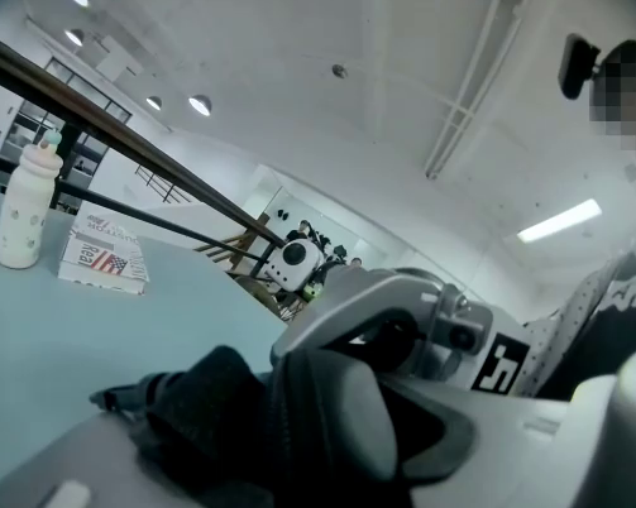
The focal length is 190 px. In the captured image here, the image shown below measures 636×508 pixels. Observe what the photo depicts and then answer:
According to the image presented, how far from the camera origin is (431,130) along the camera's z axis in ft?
7.62

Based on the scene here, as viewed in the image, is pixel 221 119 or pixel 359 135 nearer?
pixel 359 135

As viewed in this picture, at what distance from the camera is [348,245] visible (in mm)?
4850

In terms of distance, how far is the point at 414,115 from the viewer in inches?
90.42

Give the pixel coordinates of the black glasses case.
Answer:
[331, 426]

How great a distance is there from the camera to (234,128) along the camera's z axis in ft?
12.32

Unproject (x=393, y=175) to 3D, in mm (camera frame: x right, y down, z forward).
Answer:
(1288, -1383, 3074)

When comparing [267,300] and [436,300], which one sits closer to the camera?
[436,300]

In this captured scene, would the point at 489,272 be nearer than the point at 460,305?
No

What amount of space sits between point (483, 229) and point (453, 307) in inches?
149.02

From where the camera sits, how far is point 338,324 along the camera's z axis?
0.09m

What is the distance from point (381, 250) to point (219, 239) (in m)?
3.67

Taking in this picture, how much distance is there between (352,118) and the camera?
309.0 cm

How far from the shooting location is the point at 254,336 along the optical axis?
17.98 inches

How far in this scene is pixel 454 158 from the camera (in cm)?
225.6

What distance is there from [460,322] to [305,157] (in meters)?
3.77

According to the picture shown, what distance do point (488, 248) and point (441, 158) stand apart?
5.553 feet

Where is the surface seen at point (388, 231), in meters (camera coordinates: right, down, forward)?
(1.146, -0.375, 2.993)
